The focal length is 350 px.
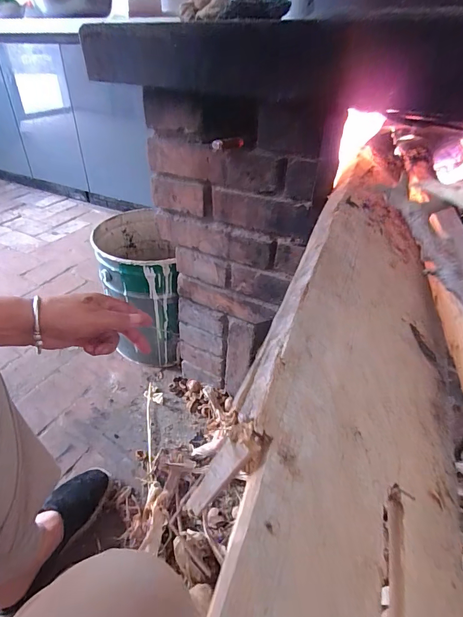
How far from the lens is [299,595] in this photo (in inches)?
5.62

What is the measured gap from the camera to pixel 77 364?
0.910m

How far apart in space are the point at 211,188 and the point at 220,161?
0.045m

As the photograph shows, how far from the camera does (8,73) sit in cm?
156.4

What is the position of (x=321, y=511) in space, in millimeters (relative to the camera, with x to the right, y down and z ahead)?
(42, 96, 171)

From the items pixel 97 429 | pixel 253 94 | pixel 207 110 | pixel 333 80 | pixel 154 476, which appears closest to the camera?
pixel 333 80

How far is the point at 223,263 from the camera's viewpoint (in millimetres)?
651

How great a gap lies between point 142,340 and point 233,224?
258 millimetres

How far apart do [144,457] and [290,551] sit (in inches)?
25.64

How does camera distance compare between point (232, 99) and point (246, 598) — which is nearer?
point (246, 598)

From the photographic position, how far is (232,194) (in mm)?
563

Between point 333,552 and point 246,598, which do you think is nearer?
point 246,598

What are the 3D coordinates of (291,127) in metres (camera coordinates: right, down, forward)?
(0.076, -0.236, 0.465)

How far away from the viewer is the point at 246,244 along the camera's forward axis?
606mm

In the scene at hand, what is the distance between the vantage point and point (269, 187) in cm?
53.2

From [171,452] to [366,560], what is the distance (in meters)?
0.613

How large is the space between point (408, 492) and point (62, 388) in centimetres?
84.1

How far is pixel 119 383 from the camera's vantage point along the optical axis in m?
0.875

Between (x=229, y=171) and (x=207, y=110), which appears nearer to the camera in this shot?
(x=207, y=110)

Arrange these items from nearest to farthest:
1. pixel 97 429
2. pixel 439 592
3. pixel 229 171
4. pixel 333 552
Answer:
pixel 333 552 → pixel 439 592 → pixel 229 171 → pixel 97 429

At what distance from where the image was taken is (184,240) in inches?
26.15

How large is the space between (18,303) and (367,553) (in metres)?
0.361

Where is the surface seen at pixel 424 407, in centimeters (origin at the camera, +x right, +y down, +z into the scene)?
(13.7, 7.1, 26.4)
